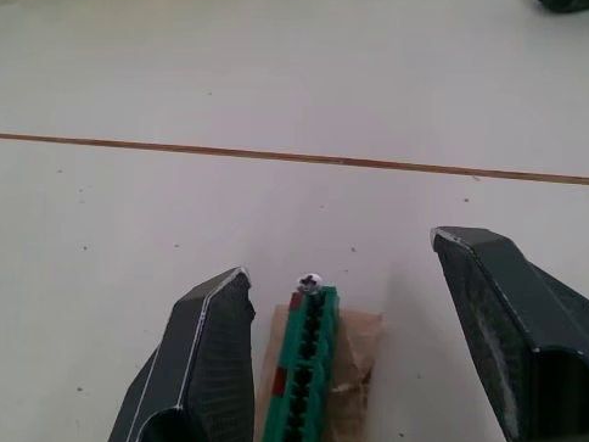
Report the depth value at the single silver screw @ (x=310, y=281). The single silver screw @ (x=310, y=281) sits about 120 millimeters away.
distance camera the spot at pixel (x=390, y=325) Its depth is about 120 millimeters.
Can you tell if the brown card @ (x=354, y=370) is closer to the camera than the spot at pixel (x=110, y=296)? Return a boolean. True
